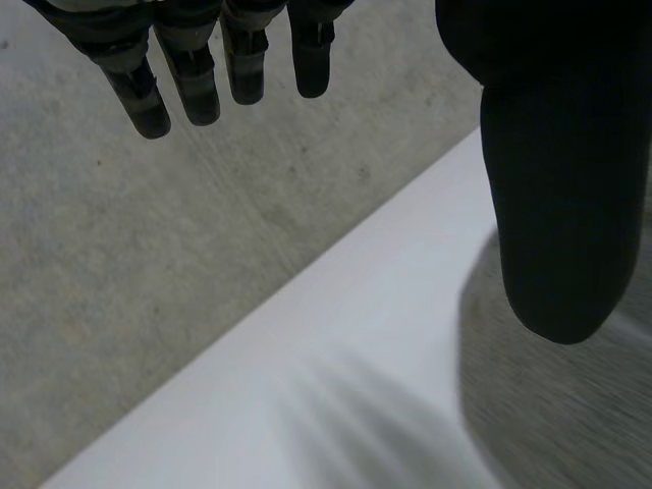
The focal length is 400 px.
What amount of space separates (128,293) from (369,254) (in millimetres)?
361

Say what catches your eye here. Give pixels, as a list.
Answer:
- towel (559, 409)

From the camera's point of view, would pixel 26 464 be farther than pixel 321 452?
Yes

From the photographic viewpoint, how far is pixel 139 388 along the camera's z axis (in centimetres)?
60.9

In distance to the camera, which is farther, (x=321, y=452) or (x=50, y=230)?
(x=50, y=230)

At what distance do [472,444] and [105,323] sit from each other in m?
0.530

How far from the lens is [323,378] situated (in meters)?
0.399

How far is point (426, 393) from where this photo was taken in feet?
1.013

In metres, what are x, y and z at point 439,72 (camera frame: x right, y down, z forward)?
(0.221, -0.344, 0.781)

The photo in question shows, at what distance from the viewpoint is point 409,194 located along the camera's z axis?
2.369 feet

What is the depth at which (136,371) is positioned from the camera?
1.984ft

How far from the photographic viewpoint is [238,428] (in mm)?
408

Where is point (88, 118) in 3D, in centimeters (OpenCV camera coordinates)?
(-32.8, -17.8, 54.5)

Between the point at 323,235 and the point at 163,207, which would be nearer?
the point at 163,207

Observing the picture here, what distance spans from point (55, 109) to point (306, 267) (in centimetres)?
42.9

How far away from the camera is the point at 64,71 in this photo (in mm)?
527

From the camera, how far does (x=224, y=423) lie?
17.00 inches

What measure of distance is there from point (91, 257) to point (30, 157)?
15.0 cm
